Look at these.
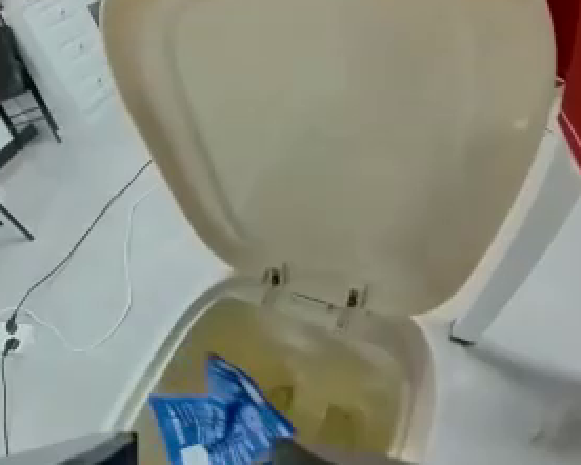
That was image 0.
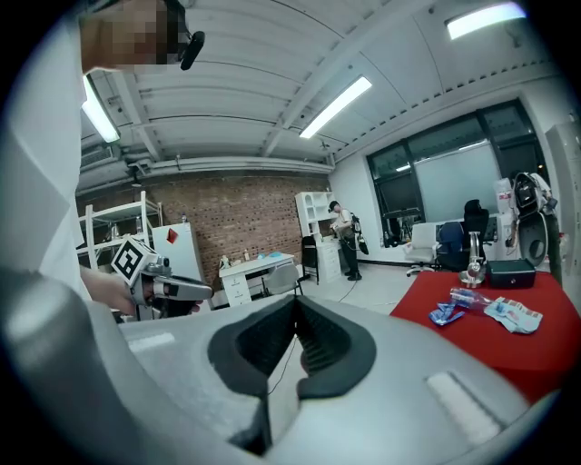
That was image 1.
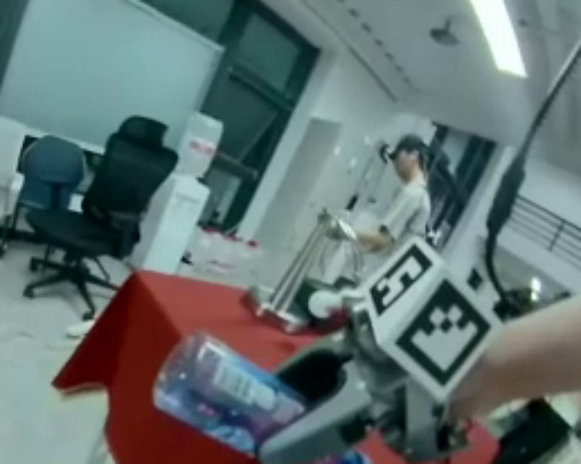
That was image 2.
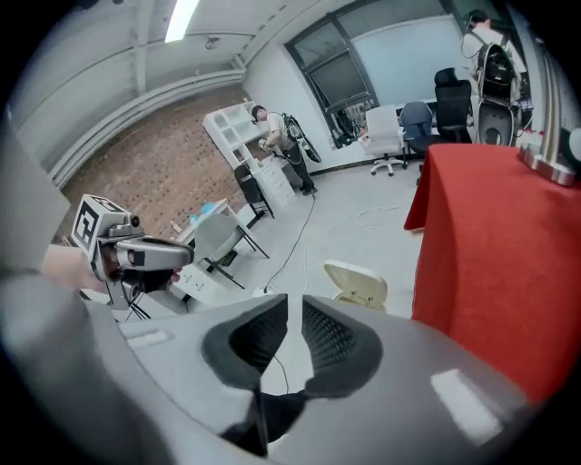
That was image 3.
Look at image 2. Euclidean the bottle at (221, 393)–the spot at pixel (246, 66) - 342.0cm
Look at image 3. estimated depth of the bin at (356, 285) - 37.1cm
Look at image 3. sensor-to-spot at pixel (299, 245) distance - 143.1cm
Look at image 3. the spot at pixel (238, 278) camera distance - 151.3cm
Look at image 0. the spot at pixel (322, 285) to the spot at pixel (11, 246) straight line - 131.0cm
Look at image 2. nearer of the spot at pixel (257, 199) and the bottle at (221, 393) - The bottle at (221, 393)
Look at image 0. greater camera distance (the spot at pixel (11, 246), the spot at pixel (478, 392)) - The spot at pixel (11, 246)
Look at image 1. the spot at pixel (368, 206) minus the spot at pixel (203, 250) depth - 78.6cm
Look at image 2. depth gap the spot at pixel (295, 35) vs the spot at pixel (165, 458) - 306.0cm
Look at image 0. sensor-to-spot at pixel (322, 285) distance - 24.1cm
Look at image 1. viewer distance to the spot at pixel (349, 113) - 179.5cm
